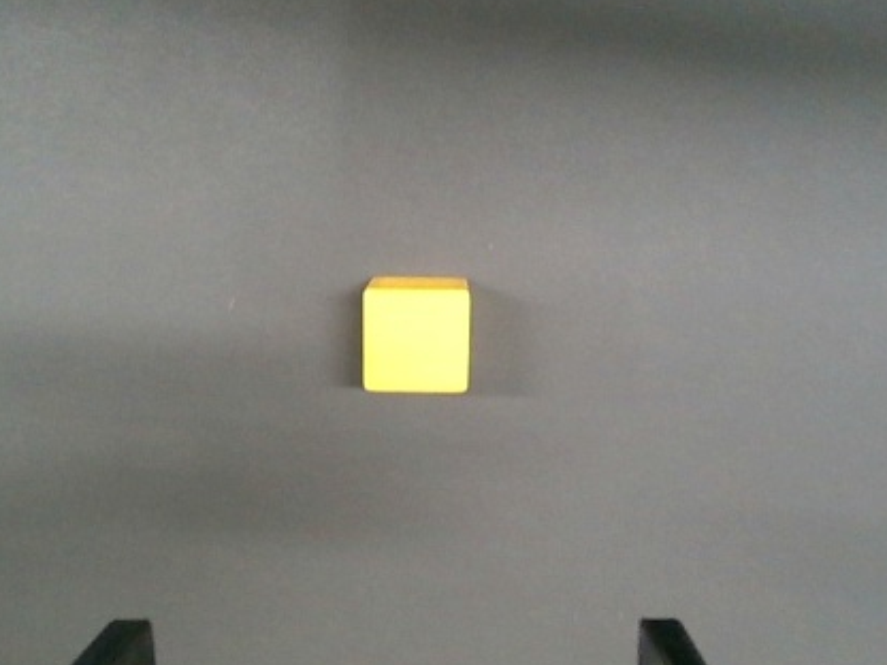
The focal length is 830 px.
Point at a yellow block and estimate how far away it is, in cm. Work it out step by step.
Pixel: (416, 316)
Opposite edges: (363, 335), (468, 335)
Size in the image = 468 - 363 = 105 px
Physical size ≈ 4.9 cm
Distance = focal length · physical size / size in the image = 830 · 4.9 / 105 = 38.7 cm
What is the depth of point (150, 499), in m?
0.462
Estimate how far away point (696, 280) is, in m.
0.435
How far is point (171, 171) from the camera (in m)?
0.425
